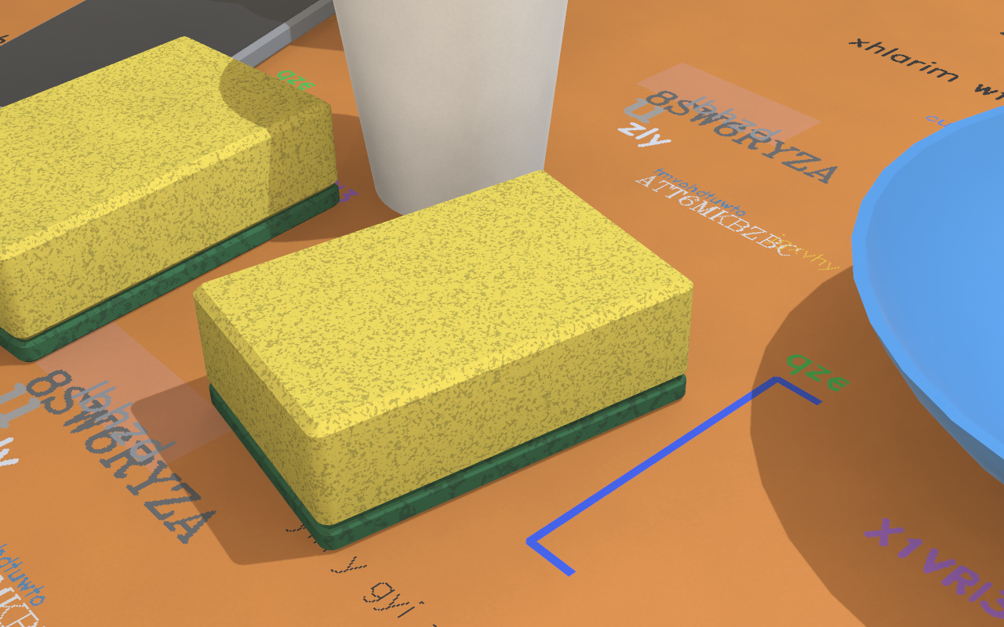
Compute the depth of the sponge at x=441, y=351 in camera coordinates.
Approximately 29.3cm.

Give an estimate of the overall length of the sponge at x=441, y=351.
Approximately 10.0cm.

